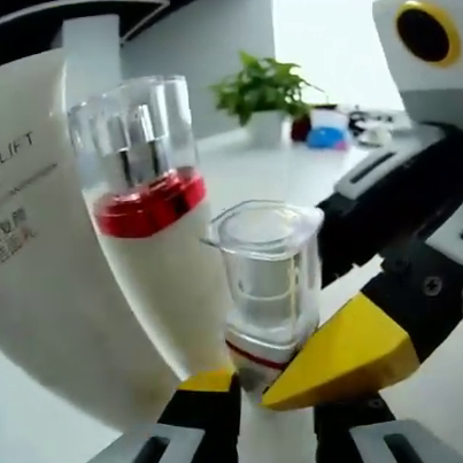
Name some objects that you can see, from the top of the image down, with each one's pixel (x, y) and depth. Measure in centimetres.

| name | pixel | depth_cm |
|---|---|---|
| green potted plant | [267, 92] | 63.8 |
| blue plastic object | [323, 137] | 66.8 |

